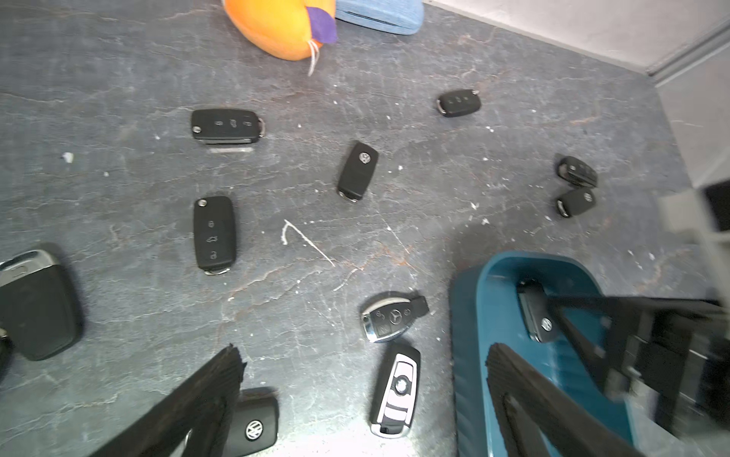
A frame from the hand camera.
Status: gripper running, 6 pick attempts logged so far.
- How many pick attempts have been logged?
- The status message says 6 pick attempts have been logged.
- From the camera, how far is the point at (x=118, y=58)? Roughly is fine.
- 272 millimeters.
- Range to the point at (x=397, y=389)? Roughly is fine.
- 242 millimeters.
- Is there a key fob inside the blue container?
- Yes, there is.
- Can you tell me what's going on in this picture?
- Several dark car key fobs are scattered on a grey marbled surface, with a blue bin holding one more, an orange plush-looking item at the top, and dark gripper fingers at the bottom edge.
- The surface at (x=158, y=248) — depth? Roughly is fine.
- 236 millimeters.
